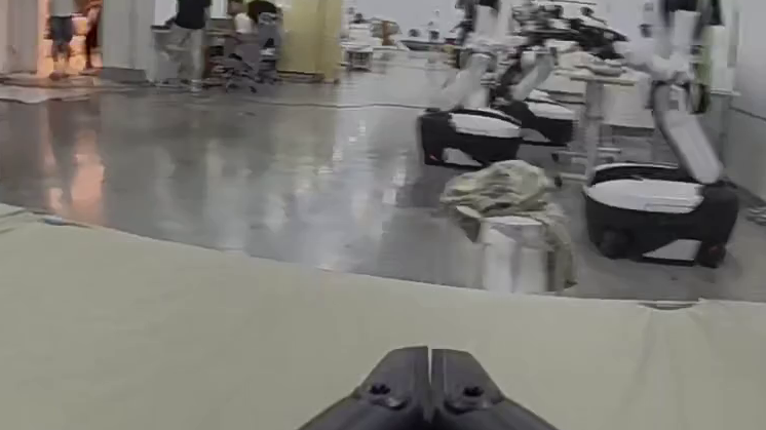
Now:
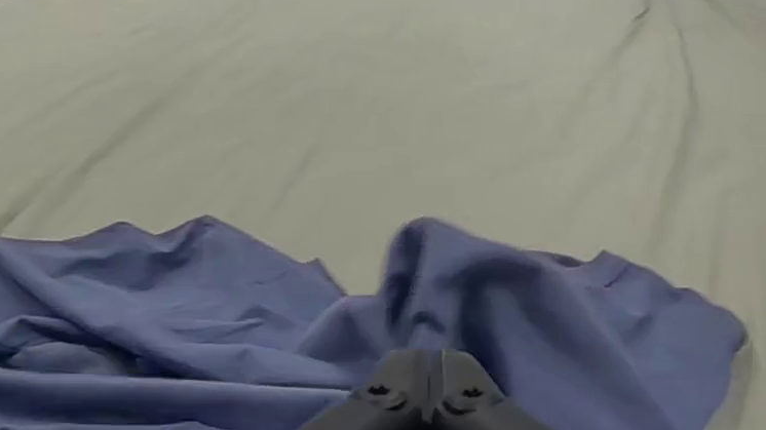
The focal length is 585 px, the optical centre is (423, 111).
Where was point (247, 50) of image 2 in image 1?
[275, 385]
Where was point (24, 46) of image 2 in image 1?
[48, 315]
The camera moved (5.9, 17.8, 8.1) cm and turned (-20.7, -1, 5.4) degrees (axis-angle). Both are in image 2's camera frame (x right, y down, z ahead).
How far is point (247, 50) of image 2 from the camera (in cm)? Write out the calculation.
Match in image 1: (275, 385)
Lens distortion: too large to triangulate
Estimated depth: about 69.7 cm
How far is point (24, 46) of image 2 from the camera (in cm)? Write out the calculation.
Match in image 1: (48, 315)
Lens distortion: too large to triangulate
Estimated depth: about 75.1 cm
